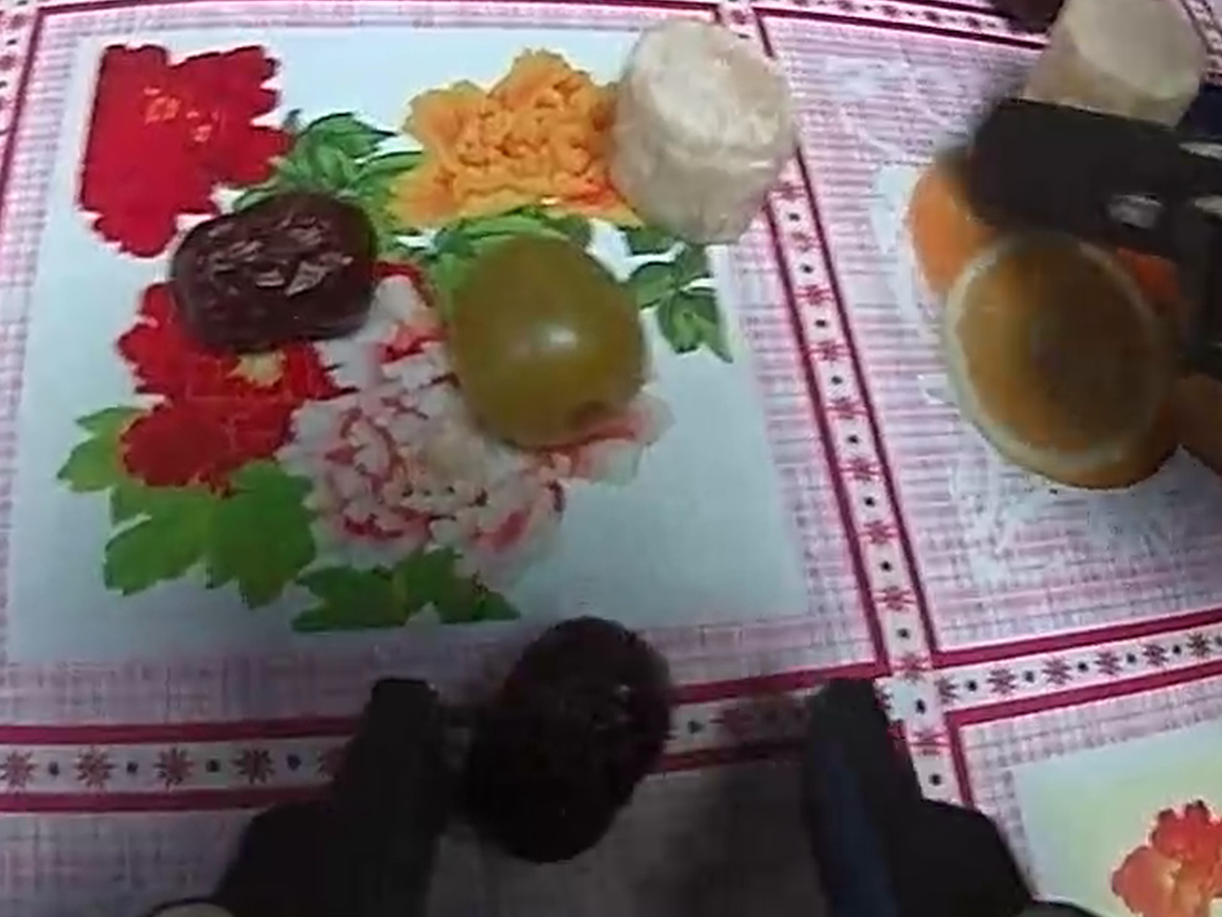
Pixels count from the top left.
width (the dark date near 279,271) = 2 cm
